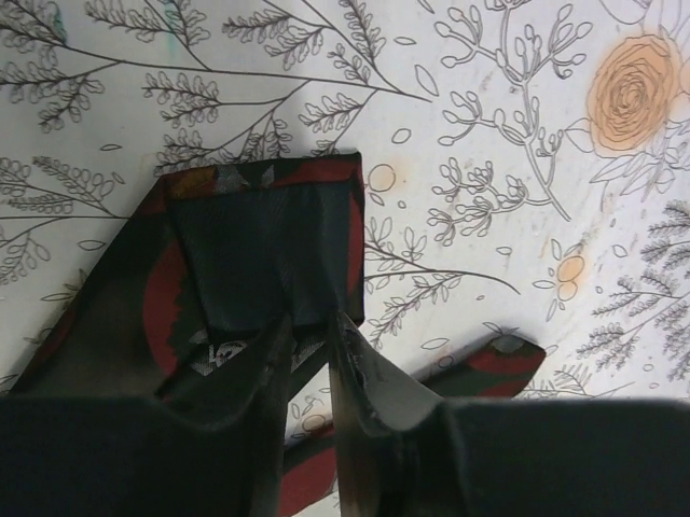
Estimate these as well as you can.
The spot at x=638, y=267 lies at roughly 20cm from the camera.
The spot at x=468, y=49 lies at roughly 14cm from the camera.
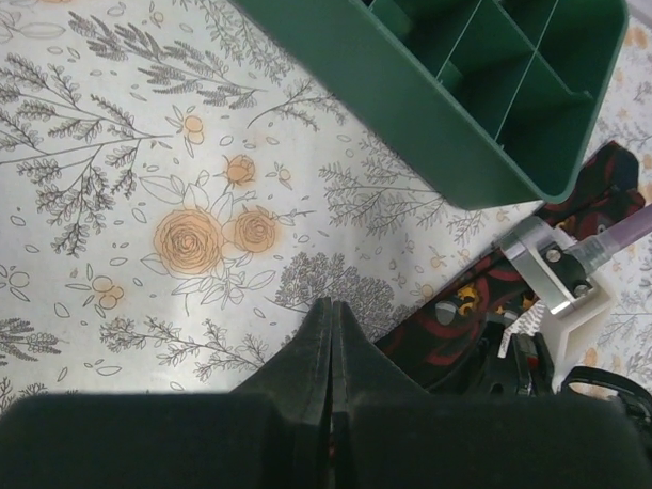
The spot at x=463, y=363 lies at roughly 25cm from the camera.
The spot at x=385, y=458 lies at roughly 3cm from the camera.
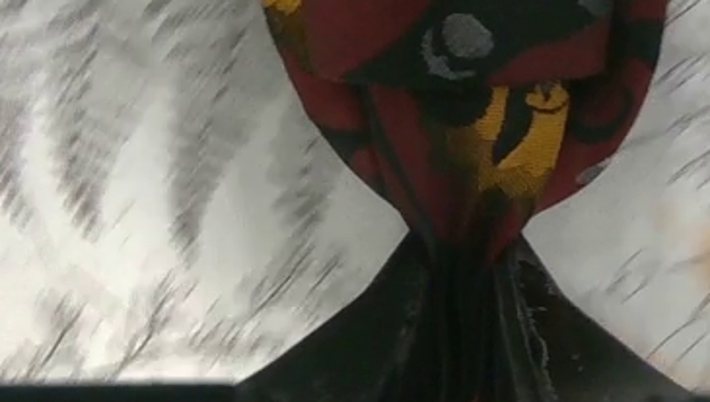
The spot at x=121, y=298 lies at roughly 17cm from the camera.
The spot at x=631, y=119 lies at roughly 12cm from the camera.
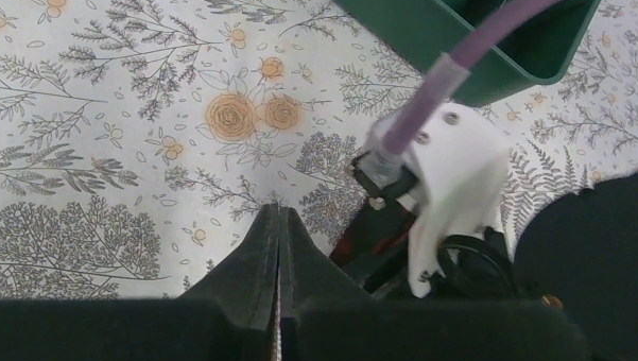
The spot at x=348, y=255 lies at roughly 35cm from the camera.
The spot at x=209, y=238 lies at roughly 32cm from the camera.
